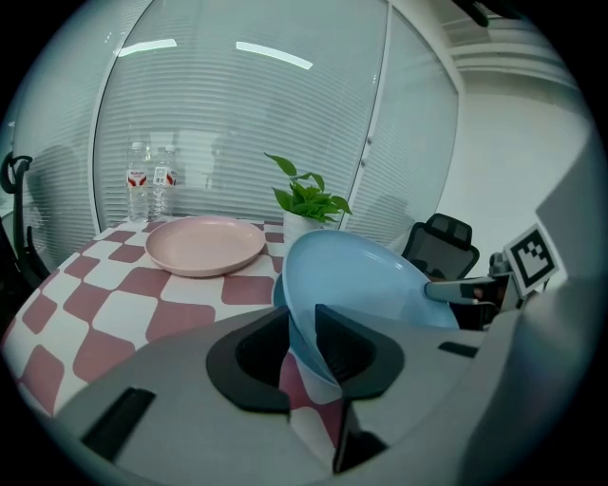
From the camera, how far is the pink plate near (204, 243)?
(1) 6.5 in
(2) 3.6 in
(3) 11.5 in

3

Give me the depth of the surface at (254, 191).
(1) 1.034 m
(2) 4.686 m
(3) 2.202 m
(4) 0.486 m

4

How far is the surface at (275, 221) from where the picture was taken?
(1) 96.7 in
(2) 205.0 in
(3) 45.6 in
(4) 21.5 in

4

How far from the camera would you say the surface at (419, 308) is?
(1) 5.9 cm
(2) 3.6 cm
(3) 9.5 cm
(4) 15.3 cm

4

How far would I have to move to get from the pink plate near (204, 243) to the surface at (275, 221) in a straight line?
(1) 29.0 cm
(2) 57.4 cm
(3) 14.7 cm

1

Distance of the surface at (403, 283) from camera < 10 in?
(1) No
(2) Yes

2

